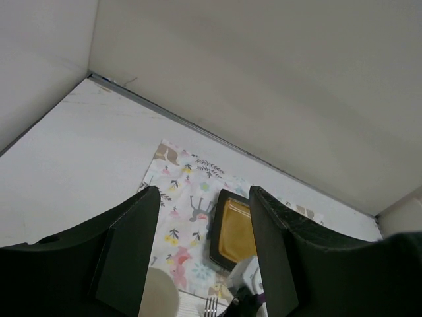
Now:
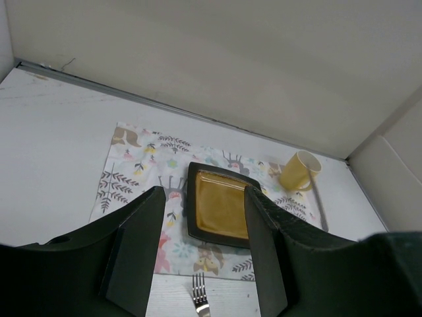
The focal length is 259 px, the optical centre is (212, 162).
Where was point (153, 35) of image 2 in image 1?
[209, 68]
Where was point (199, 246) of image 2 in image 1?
[217, 271]
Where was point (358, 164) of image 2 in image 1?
[387, 224]
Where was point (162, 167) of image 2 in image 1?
[195, 188]
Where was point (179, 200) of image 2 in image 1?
[205, 222]
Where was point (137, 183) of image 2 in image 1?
[170, 199]
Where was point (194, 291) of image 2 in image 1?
[206, 314]
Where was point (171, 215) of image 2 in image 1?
[196, 235]
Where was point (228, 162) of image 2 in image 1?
hidden
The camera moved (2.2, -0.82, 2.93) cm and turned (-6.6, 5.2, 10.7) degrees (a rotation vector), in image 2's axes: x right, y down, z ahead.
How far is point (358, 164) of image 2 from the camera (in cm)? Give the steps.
In image 1: (387, 224)
Lens distortion: small
Without the rotation = (387, 224) rotated by (6.6, -5.2, -10.7) degrees = (358, 162)
Shift in y = 162 - 164 = -2 px, too small to triangulate
Estimated depth ≈ 102.9 cm
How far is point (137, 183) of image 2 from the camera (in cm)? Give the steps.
In image 1: (170, 199)
Lens distortion: small
Without the rotation = (170, 199) rotated by (6.6, -5.2, -10.7) degrees = (151, 179)
Shift in x = 151 - 137 = 14 px
Pixels from centre = 151 - 212 = -61 px
Depth = (focal length · move right - pixels from centre · move ahead) / shift = (259 · 2.2 - (-61) · 2.93) / 14 = (569.8 - (-178.73)) / 14 = 748.53 / 14 = 53.5 cm
